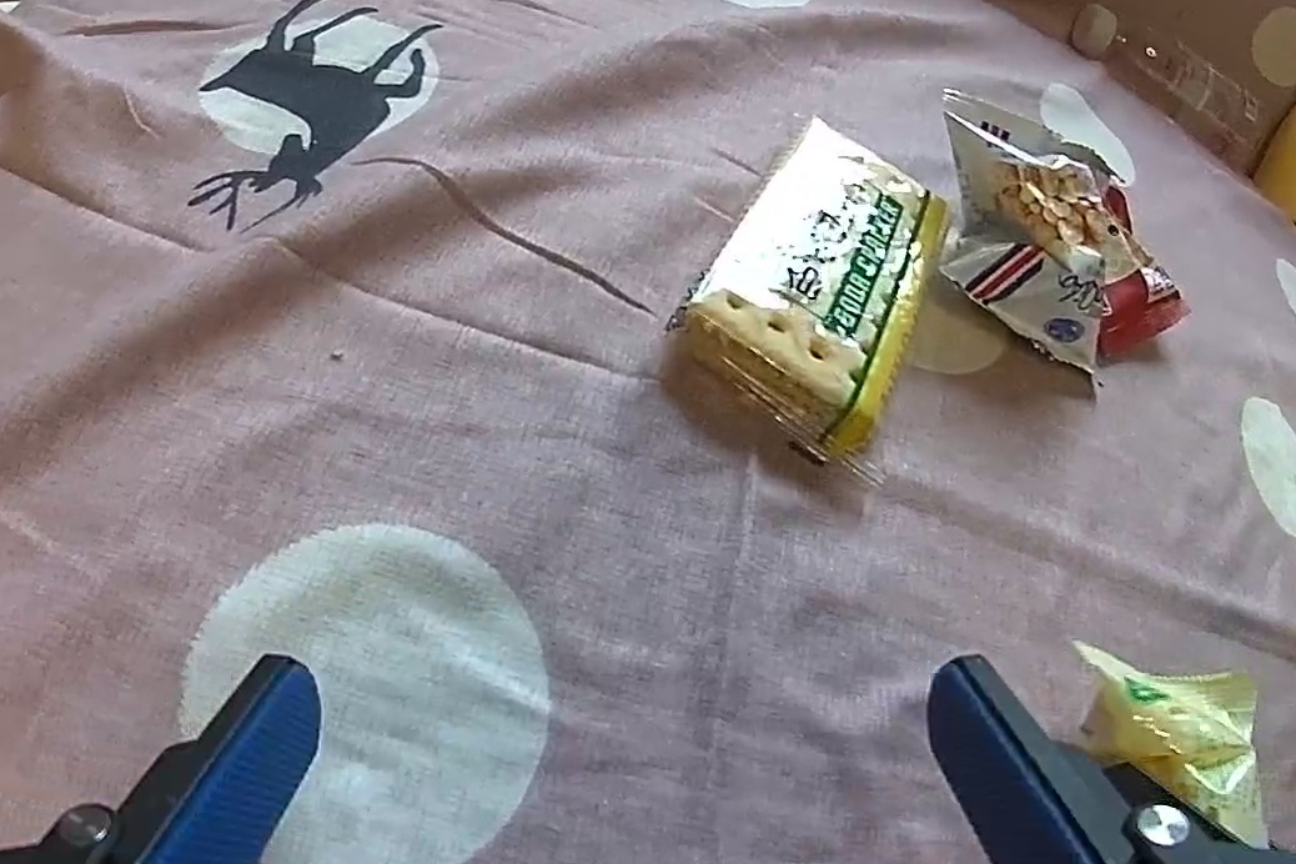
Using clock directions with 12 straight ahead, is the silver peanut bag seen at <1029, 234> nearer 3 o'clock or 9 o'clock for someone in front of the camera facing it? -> 9 o'clock
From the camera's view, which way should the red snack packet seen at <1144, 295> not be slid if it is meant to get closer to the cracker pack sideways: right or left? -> right
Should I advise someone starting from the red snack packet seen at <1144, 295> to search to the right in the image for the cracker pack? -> no
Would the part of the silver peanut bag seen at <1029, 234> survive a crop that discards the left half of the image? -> yes
